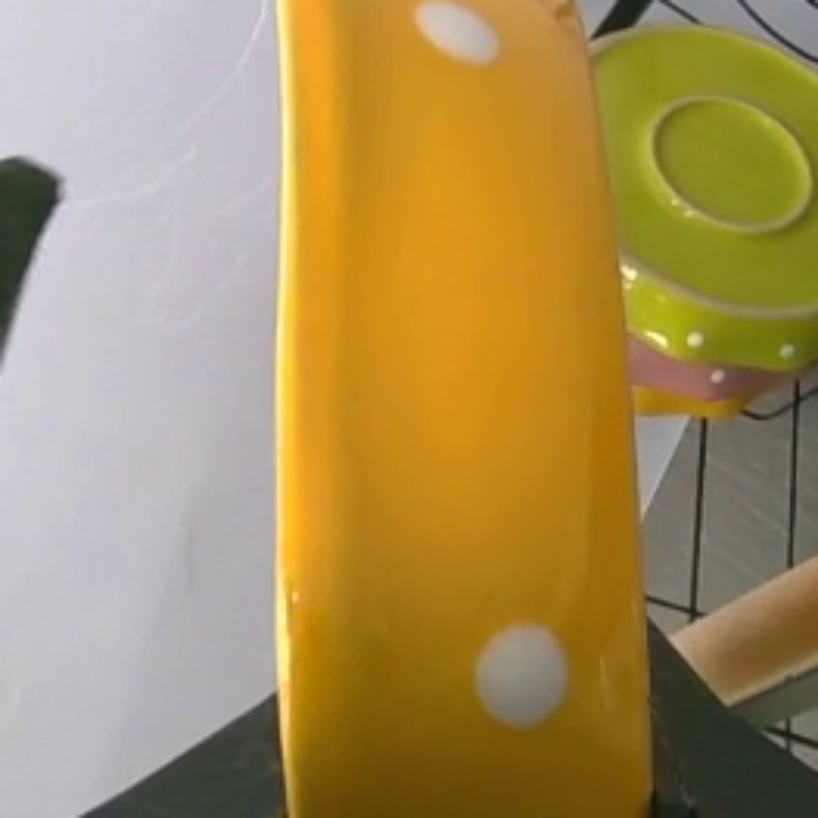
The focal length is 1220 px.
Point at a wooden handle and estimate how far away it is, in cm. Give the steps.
Location: (794, 620)
Endpoints: (764, 586), (807, 666)
Size in the image = √((807 - 764)² + (666 - 586)²) = 91 px
True size ≈ 1.7 cm
Distance = focal length × true size / size in the image = 1220 × 1.7 / 91 = 22.8 cm
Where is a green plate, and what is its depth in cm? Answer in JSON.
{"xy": [754, 175], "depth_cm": 55.3}
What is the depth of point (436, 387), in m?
0.080
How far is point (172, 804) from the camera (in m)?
0.085
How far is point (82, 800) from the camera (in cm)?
73.1
